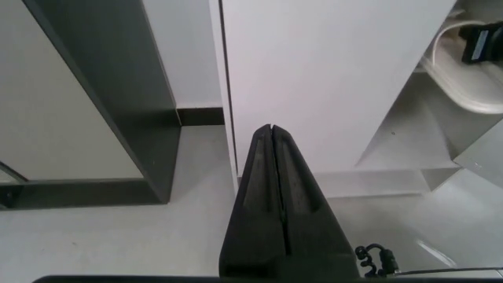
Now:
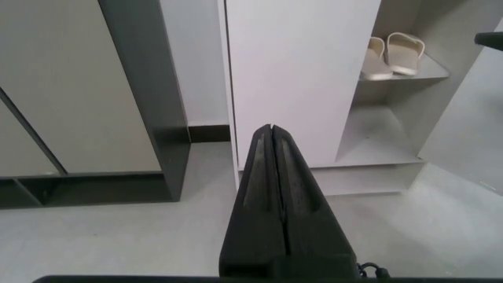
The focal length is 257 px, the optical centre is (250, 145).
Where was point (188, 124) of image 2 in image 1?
[176, 106]
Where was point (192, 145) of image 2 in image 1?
[183, 128]
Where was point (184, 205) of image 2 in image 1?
[175, 206]
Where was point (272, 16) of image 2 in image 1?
out of view
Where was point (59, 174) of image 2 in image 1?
[17, 181]
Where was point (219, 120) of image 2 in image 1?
[215, 102]
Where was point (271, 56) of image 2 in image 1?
[288, 50]
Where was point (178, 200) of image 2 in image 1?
[168, 200]
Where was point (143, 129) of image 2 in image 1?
[114, 135]
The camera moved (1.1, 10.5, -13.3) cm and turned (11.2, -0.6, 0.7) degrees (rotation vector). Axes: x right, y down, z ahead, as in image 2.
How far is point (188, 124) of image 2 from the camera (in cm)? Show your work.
In image 1: (176, 106)
Lens distortion: small
With the camera's turn undone = (176, 106) rotated by (-11.2, 0.6, -0.7) degrees = (179, 157)
Disparity in y = 157 - 124 = 33 px
Pixels from centre = 157 - 145 = 12 px
Depth = (focal length * move down - pixels from centre * move ahead) / disparity = (257 * 10.5 - 12 * (-13.3)) / 33 = (2698.5 - (-159.6)) / 33 = 2858.1 / 33 = 86.6 cm
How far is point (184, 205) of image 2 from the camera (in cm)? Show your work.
In image 1: (175, 206)
Lens distortion: small
With the camera's turn undone = (175, 206) rotated by (-11.2, 0.6, -0.7) degrees = (174, 263)
Disparity in y = 263 - 205 = 58 px
Pixels from centre = 263 - 145 = 118 px
Depth = (focal length * move down - pixels from centre * move ahead) / disparity = (257 * 10.5 - 118 * (-13.3)) / 58 = (2698.5 - (-1569.4)) / 58 = 4267.9 / 58 = 73.6 cm
